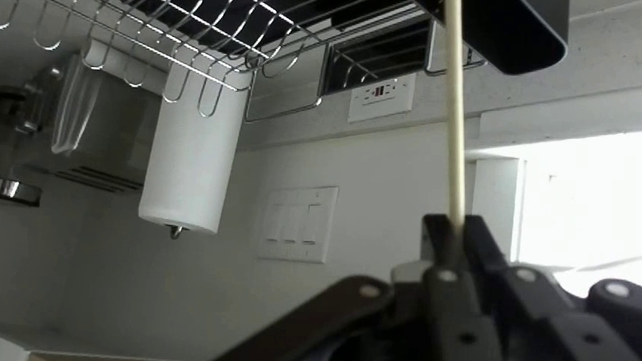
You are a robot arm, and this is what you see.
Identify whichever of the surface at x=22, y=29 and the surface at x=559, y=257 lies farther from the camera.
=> the surface at x=22, y=29
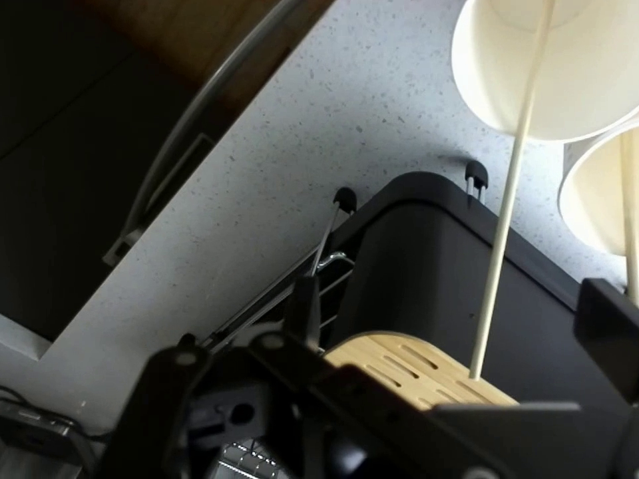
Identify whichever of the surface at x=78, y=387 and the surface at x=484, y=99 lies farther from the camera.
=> the surface at x=78, y=387
